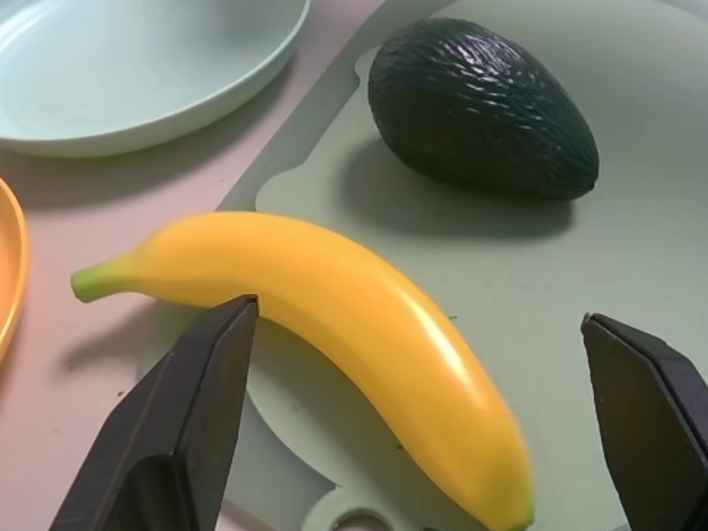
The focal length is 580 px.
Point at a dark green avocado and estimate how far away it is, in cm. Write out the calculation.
Pixel: (471, 113)
Edges: (369, 84), (589, 128)
Apparent size = √((589 - 369)² + (128 - 84)²) = 224 px
Actual size ≈ 8.7 cm
Distance from the camera = focal length × actual size / apparent size = 580 × 8.7 / 224 = 22.5 cm
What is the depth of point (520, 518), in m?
0.150
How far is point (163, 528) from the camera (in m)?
0.084
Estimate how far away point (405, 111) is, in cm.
22.1
